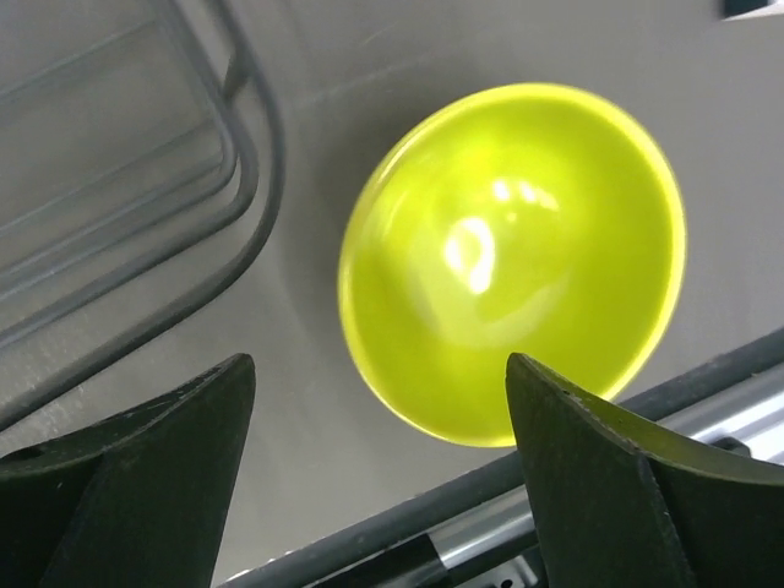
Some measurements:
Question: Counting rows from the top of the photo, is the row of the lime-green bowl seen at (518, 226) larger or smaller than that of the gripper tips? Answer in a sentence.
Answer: The row number is smaller for the lime-green bowl seen at (518, 226).

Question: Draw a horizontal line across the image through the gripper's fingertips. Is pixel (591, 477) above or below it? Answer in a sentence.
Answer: Pixel (591, 477) appears below the gripper's fingertips in the image.

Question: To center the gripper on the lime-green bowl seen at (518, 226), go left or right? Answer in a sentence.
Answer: Relative to my fingers, the lime-green bowl is on my right.

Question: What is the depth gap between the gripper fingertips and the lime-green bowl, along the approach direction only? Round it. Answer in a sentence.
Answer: The along-axis distance from the fingertips to the lime-green bowl works out to 2 in.

